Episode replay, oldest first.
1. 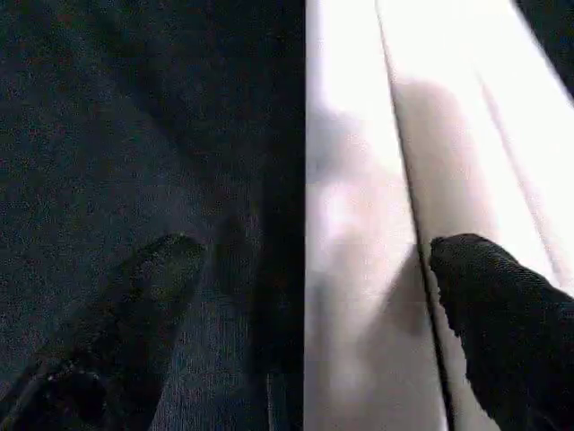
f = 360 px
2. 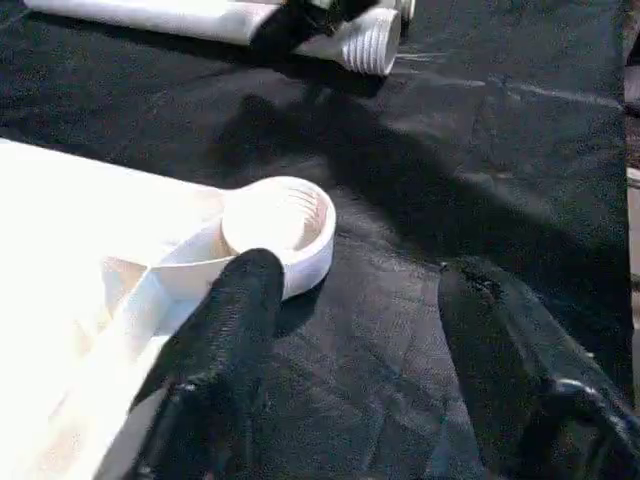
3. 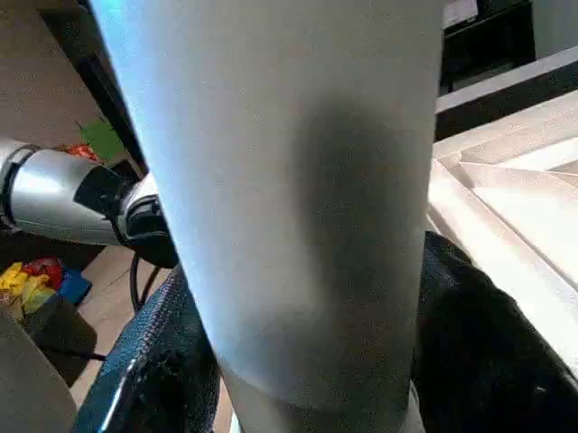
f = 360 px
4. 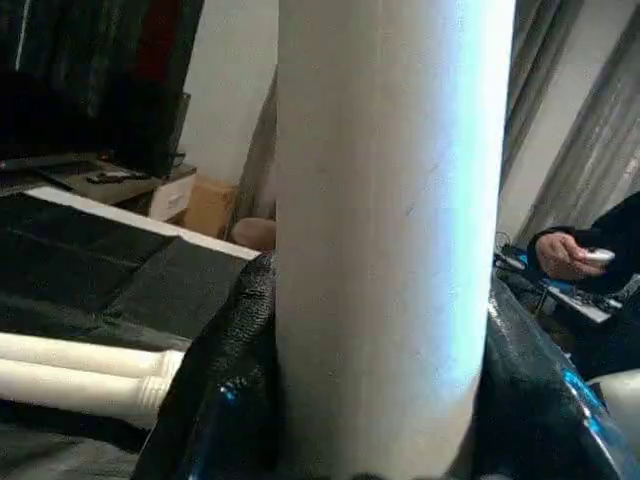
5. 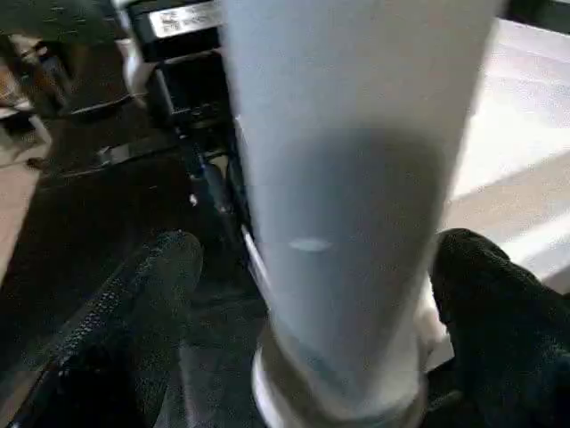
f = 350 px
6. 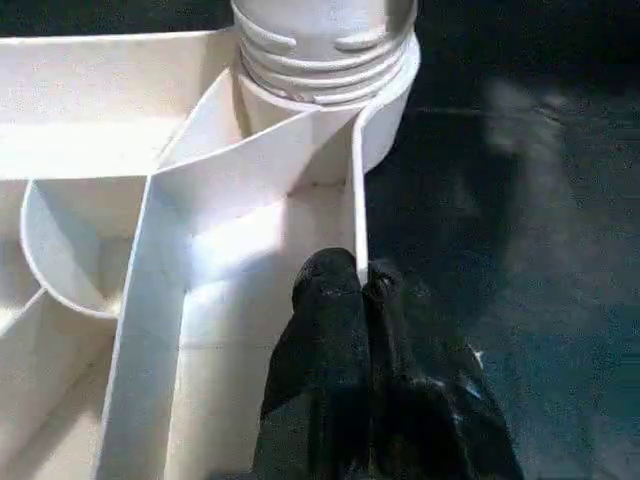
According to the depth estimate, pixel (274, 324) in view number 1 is 16 cm from the camera.
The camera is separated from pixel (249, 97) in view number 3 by 4 cm.
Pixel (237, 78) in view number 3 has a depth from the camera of 4 cm.
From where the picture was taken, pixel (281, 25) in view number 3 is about 4 cm away.
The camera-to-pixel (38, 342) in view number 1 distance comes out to 14 cm.
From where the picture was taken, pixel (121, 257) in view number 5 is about 25 cm away.
